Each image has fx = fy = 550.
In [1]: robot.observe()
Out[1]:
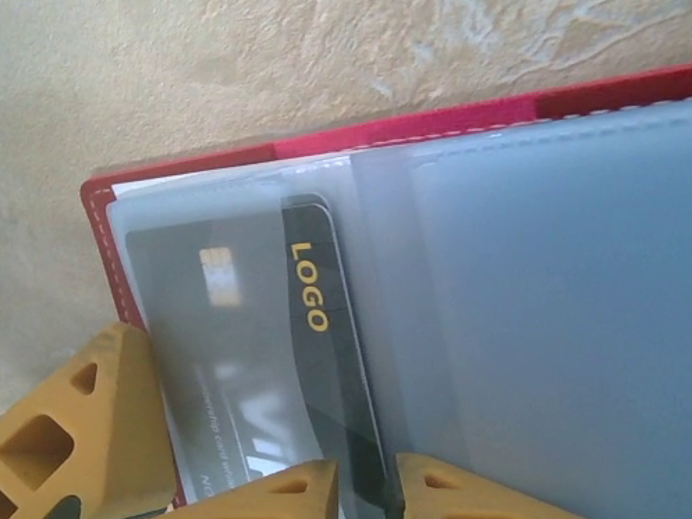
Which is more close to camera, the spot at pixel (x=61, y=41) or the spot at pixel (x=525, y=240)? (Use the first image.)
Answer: The spot at pixel (x=525, y=240).
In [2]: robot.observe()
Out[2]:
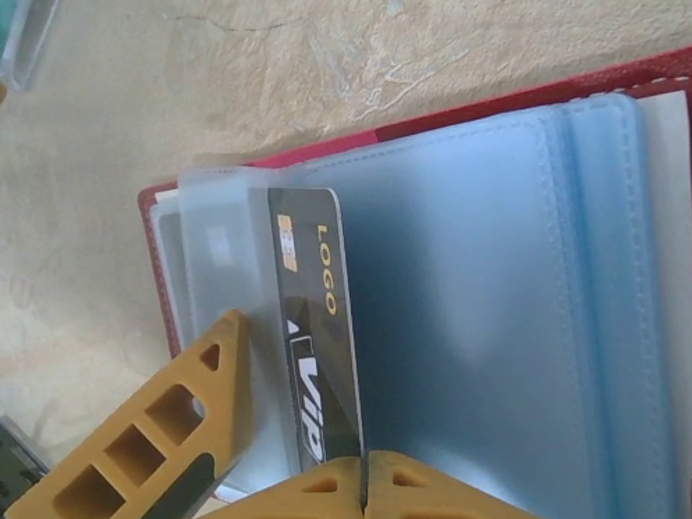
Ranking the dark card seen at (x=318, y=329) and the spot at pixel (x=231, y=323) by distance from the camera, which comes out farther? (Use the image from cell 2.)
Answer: The spot at pixel (x=231, y=323).
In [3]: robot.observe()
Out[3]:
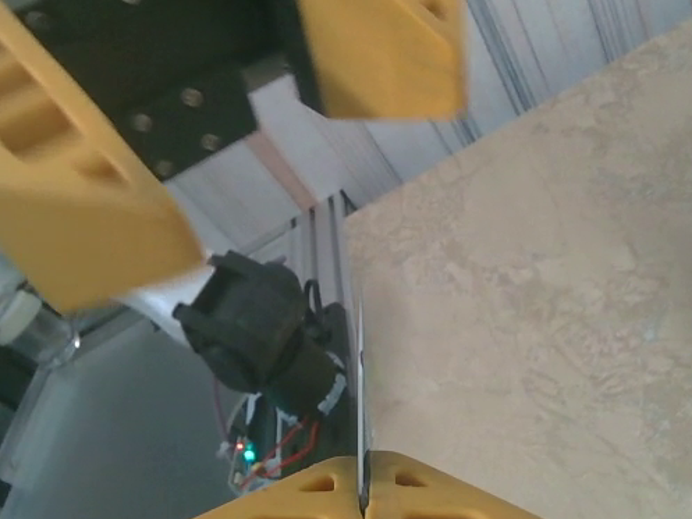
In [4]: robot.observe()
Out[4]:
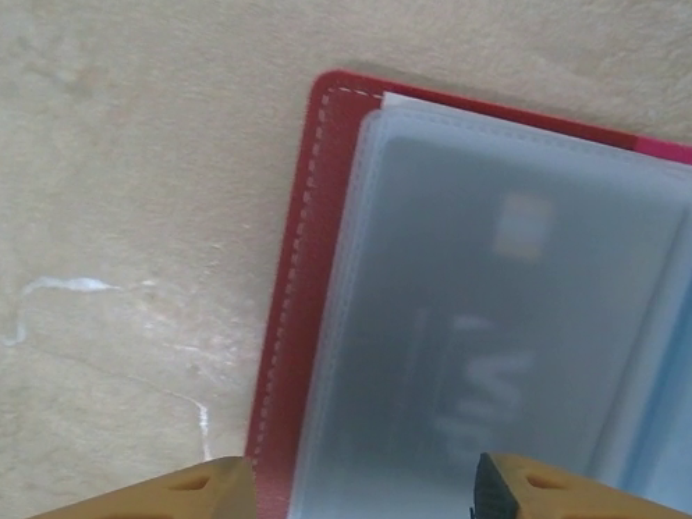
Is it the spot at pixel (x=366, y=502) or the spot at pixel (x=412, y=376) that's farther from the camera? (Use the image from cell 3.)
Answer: The spot at pixel (x=412, y=376).
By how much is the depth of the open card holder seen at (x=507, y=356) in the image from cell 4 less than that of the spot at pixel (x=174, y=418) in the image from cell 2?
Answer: 0.9 in.
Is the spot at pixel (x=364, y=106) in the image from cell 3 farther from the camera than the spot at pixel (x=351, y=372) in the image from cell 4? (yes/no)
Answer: Yes.
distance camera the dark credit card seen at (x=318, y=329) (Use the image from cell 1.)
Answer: Approx. 3.6 in.
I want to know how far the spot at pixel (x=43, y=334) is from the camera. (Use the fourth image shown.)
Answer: Approx. 4.9 in.
